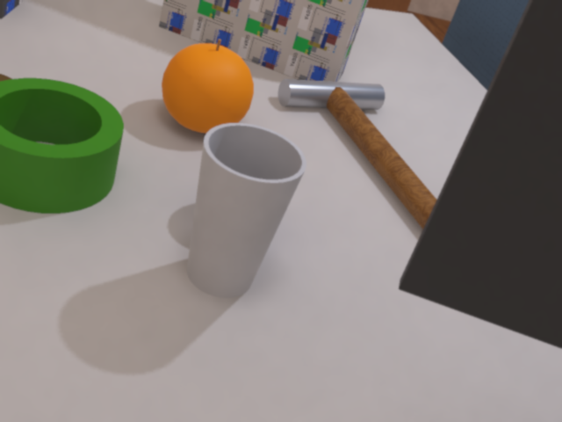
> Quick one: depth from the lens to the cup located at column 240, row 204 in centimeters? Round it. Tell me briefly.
I'd say 50 centimetres.
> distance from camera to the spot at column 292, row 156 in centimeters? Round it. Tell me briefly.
53 centimetres from the camera.
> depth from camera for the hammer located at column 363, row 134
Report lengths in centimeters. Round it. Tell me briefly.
75 centimetres.
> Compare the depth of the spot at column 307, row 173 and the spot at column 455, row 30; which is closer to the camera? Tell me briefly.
the spot at column 307, row 173
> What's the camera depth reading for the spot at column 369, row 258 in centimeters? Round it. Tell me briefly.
63 centimetres or so.
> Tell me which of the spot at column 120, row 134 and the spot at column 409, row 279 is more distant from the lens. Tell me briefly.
The spot at column 120, row 134 is deeper.
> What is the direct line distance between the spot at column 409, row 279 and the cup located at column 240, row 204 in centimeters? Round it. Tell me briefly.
I'd say 14 centimetres.
